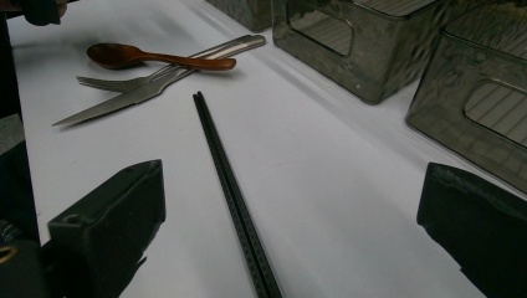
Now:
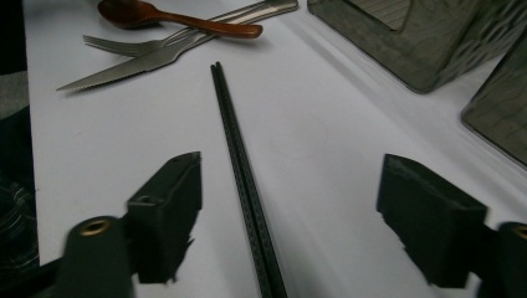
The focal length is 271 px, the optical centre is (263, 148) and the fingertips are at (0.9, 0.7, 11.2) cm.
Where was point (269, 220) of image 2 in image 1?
[257, 225]
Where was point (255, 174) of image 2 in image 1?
[239, 181]
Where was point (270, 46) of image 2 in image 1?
[244, 75]
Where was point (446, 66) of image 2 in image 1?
[387, 81]
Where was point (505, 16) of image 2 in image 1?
[424, 40]
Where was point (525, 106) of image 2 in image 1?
[449, 108]
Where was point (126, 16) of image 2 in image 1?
[113, 58]
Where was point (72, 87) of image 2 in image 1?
[67, 122]
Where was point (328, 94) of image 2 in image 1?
[297, 111]
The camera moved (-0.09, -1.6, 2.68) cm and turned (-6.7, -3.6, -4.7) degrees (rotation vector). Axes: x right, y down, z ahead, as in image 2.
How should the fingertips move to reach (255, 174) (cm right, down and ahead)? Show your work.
Match in image 1: (239, 181)
Lens distortion: small
Without the rotation = (239, 181) rotated by (6.7, 3.6, 4.7) degrees = (255, 148)
Shift in y = 148 - 174 = -26 px
Pixels from centre = 148 - 148 = 0 px
Depth = (focal length * move down - pixels from centre * move ahead) / shift = (271 * (-1.6) - 0 * 2.68) / (-26) = (-433.6 - 0) / (-26) = -433.6 / (-26) = 16.7 cm
Right of the camera = (x - centre x) * depth / focal length = (255 - 263) * 16.7 / 271 = -0.5 cm
Down from the camera = (y - centre y) * depth / focal length = (174 - 148) * 16.7 / 271 = 1.6 cm
From the fingertips = (right, down, depth) - fingertips = (-0.5, 1.6, 16.7) - (0.9, 0.7, 11.2) = (-1.4, 0.9, 5.5) cm
Between the fingers? no
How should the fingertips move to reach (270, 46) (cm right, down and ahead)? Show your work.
Match in image 1: (244, 75)
Lens distortion: small
Without the rotation = (244, 75) rotated by (6.7, 3.6, 4.7) degrees = (268, 39)
Shift in y = 39 - 46 = -7 px, too small to triangulate
Estimated depth: about 23.9 cm
Right of the camera = (x - centre x) * depth / focal length = (270 - 263) * 23.9 / 271 = 0.6 cm
Down from the camera = (y - centre y) * depth / focal length = (46 - 148) * 23.9 / 271 = -9.0 cm
From the fingertips = (right, down, depth) - fingertips = (0.6, -9.0, 23.9) - (0.9, 0.7, 11.2) = (-0.3, -9.7, 12.7) cm
Between the fingers? no
